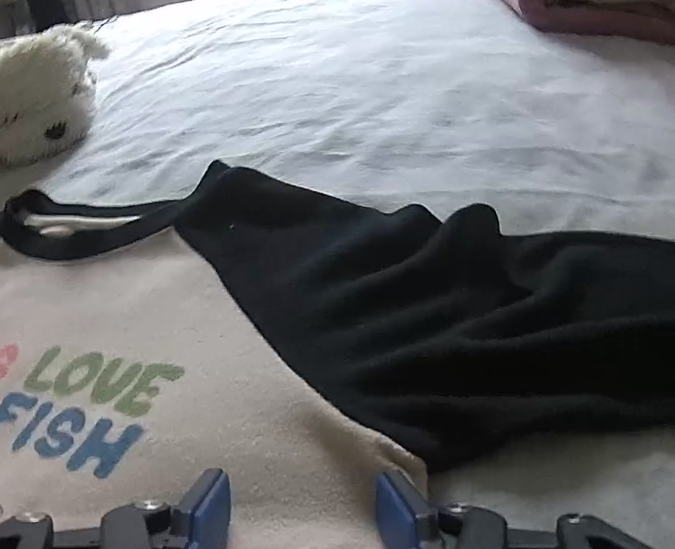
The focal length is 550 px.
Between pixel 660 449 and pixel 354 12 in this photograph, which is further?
pixel 354 12

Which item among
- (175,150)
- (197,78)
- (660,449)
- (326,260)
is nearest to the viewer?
(660,449)

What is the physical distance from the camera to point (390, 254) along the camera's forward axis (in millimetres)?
251

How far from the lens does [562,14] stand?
0.636 metres

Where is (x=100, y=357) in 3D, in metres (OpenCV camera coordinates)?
(-0.102, 0.034, 0.219)

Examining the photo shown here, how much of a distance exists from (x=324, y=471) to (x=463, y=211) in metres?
0.152

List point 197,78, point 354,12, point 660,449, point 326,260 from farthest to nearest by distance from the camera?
point 354,12 > point 197,78 > point 326,260 > point 660,449

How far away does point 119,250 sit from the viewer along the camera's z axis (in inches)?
11.17

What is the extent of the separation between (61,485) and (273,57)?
55.4cm

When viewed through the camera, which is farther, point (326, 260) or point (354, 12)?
point (354, 12)

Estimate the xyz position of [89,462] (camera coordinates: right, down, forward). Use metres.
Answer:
(-0.088, 0.065, 0.172)

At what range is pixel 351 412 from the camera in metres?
0.176

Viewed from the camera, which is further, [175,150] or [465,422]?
[175,150]

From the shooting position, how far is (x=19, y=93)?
42.3 cm

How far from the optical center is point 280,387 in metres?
0.190

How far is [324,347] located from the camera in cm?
20.7

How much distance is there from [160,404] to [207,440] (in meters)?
0.029

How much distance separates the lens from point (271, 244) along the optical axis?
10.49 inches

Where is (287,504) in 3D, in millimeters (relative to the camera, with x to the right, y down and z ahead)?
(-14, 68, 151)

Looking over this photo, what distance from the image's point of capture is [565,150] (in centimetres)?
33.7

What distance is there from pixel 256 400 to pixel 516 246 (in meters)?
0.143

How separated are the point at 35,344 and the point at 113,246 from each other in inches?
2.98

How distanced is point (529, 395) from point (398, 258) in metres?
0.095
